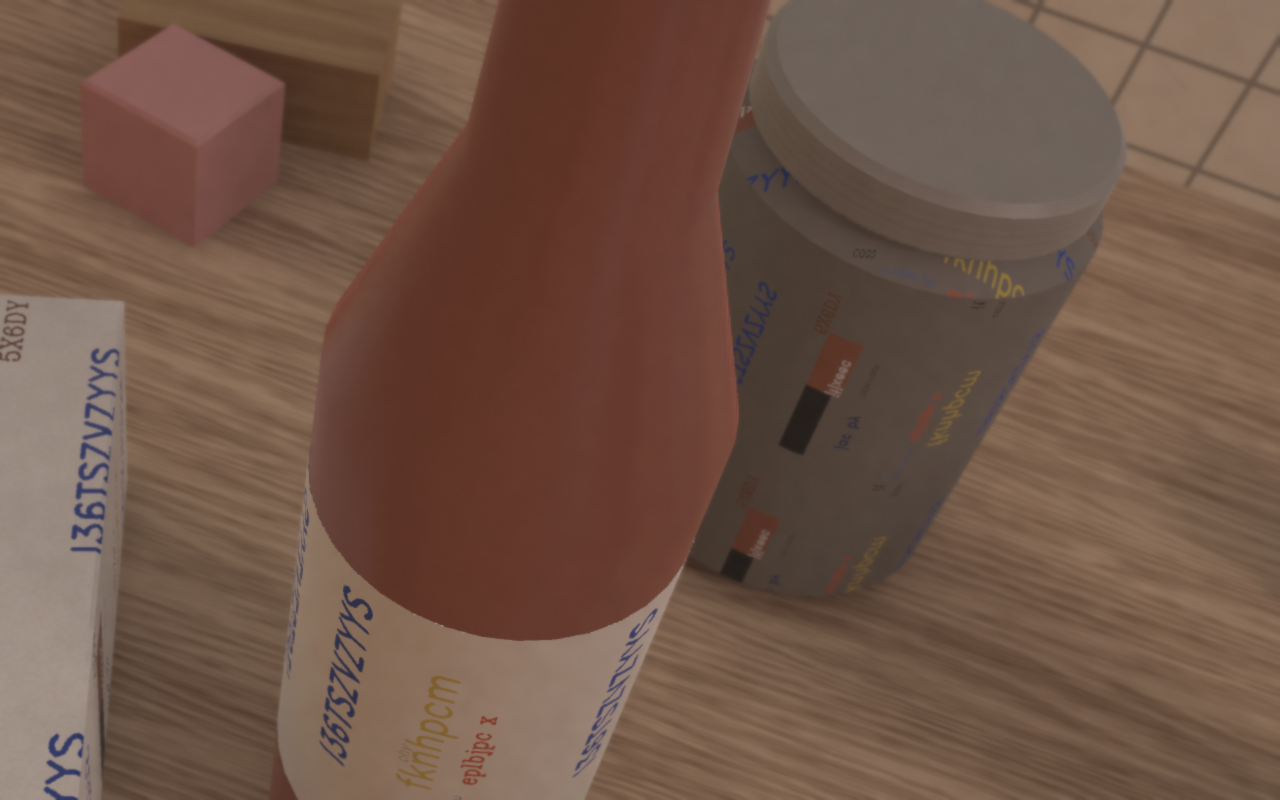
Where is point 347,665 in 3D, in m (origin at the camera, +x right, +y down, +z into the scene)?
(-0.044, 0.040, 0.233)

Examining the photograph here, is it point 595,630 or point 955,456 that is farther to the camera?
point 955,456

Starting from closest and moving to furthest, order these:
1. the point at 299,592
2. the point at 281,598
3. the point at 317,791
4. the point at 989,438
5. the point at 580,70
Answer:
the point at 580,70 → the point at 299,592 → the point at 317,791 → the point at 281,598 → the point at 989,438

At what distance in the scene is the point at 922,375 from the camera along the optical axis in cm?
31.7

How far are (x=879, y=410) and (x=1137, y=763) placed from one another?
4.69 inches

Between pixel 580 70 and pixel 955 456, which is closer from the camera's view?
pixel 580 70

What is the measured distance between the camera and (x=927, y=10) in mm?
331

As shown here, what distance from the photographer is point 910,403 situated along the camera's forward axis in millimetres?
323

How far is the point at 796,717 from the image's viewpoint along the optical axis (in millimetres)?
356

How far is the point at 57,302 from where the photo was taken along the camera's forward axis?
0.309 metres

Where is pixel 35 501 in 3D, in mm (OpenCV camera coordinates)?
(-109, 18, 277)

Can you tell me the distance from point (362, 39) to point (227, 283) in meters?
0.085

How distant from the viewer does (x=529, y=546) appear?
199 millimetres

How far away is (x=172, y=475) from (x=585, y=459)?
0.646 ft

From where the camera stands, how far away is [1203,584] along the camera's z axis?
0.416 meters

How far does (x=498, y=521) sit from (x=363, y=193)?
264 millimetres

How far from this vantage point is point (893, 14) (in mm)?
327

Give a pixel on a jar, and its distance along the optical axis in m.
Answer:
[890,270], 0.299 m
